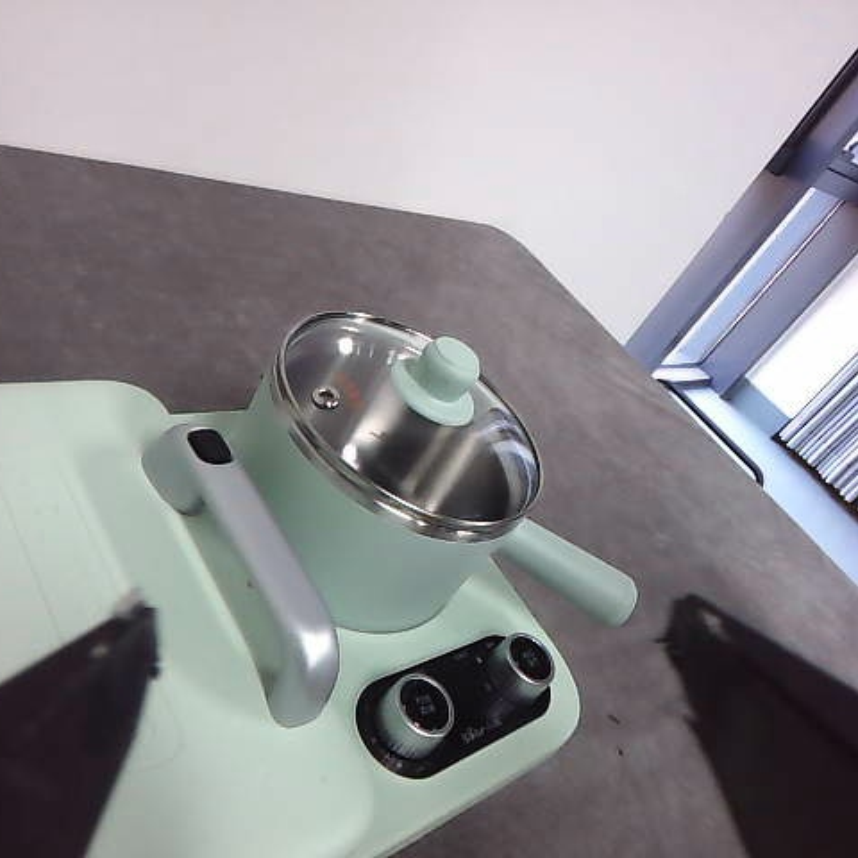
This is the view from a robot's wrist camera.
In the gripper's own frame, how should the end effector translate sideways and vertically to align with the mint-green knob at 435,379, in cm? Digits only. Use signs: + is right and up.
0.9, -4.7
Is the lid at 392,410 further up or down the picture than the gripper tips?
up
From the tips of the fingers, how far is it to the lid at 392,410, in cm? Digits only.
28.0
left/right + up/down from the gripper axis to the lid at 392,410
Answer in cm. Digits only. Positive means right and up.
-1.3, -6.0
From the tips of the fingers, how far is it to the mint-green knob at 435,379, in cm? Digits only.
28.5
